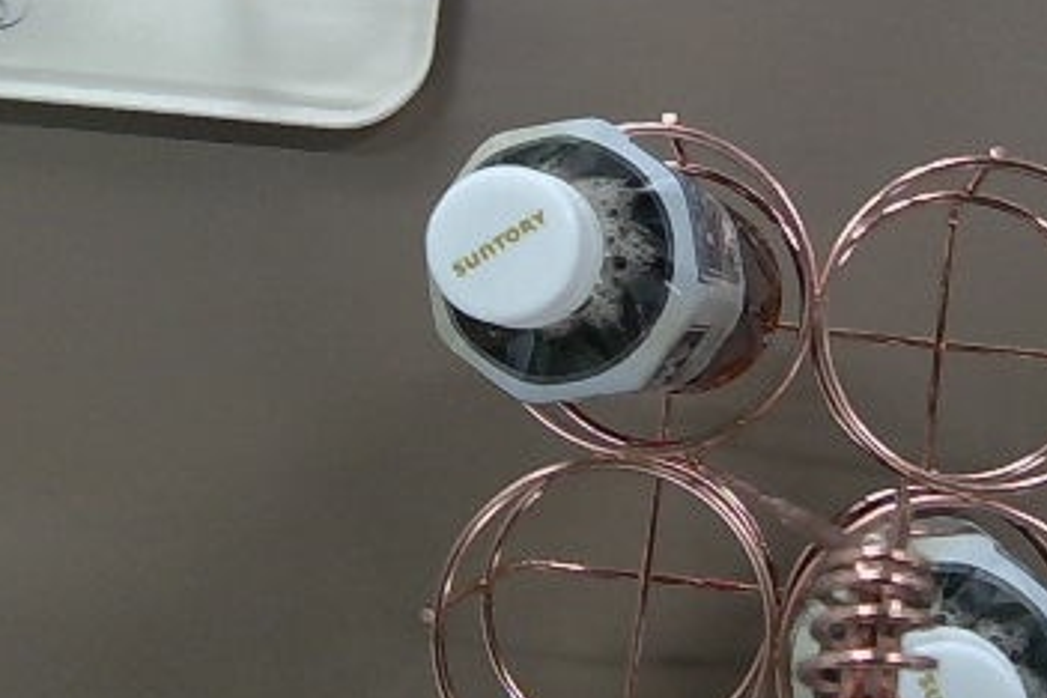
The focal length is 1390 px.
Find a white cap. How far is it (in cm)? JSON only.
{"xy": [511, 234], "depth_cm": 29.4}
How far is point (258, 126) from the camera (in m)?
0.540
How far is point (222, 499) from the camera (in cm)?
51.6
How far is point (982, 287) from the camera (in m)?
0.550
